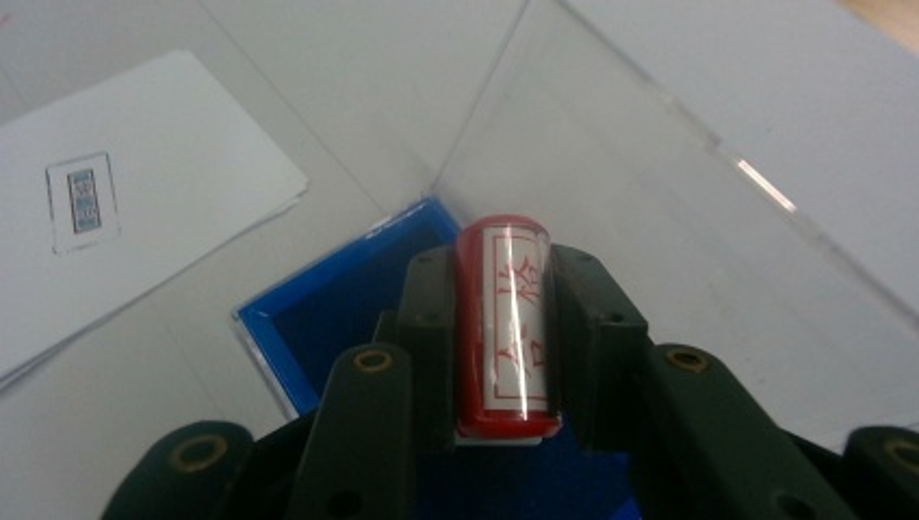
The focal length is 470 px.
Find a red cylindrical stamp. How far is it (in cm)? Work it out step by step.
Position in the image: (506, 371)
Endpoints: (503, 215), (509, 438)
Apparent size = √((509 − 503)² + (438 − 215)²) = 223 px
True size ≈ 4.4 cm
Distance from the camera = focal length × true size / apparent size = 470 × 4.4 / 223 = 9.3 cm
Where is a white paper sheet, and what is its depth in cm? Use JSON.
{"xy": [107, 230], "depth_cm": 18.4}
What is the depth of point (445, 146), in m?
0.21
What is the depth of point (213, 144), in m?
0.20
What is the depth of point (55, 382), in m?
0.16
